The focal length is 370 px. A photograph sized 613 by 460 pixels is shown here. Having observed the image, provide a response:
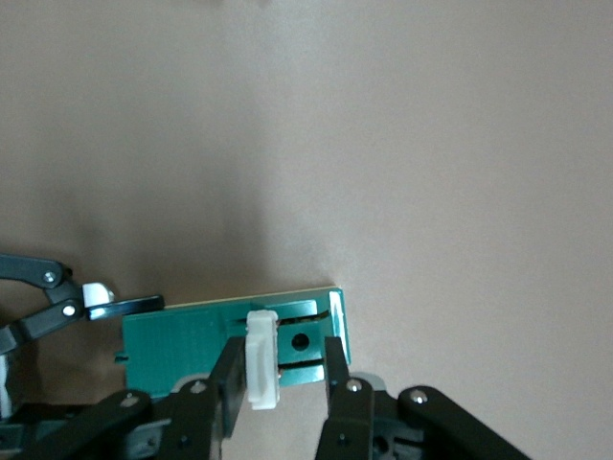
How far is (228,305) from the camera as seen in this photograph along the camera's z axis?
0.20 meters

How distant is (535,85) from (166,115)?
0.25 metres

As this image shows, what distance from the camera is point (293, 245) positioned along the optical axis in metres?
0.23

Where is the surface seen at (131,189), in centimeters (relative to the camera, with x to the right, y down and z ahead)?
(-10.6, -2.5, 22.0)

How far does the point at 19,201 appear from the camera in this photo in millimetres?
212

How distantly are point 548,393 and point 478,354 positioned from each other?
57 millimetres

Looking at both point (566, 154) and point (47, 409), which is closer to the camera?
point (47, 409)

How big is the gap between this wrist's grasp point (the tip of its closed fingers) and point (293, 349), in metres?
0.02

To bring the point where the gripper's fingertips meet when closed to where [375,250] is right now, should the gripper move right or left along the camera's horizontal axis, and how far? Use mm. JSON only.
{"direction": "right", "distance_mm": 54}

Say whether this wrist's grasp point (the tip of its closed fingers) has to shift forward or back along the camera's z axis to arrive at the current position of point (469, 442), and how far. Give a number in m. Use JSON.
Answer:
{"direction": "back", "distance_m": 0.072}

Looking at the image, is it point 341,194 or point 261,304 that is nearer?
point 261,304

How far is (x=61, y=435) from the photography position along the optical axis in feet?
0.32

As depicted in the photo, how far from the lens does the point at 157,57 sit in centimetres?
22.9

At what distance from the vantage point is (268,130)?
234 millimetres

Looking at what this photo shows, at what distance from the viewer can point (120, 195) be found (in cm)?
21.9

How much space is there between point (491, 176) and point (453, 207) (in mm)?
36

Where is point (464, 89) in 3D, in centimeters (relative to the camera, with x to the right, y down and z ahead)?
(10.7, -9.8, 25.4)

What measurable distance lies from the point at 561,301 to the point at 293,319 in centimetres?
19.3

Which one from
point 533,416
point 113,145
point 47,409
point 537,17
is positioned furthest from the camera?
point 537,17

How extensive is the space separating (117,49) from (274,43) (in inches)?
3.81

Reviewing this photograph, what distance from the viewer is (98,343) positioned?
0.688 ft

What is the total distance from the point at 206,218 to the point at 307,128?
0.09m

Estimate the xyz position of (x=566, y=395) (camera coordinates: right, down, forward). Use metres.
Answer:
(0.174, 0.111, 0.248)

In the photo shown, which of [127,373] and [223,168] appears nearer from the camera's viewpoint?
[127,373]

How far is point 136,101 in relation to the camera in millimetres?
225

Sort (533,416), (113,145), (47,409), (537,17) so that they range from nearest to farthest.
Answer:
(47,409)
(113,145)
(533,416)
(537,17)

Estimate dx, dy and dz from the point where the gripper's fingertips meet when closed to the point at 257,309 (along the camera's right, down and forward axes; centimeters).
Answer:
(-1.6, -2.0, 2.7)
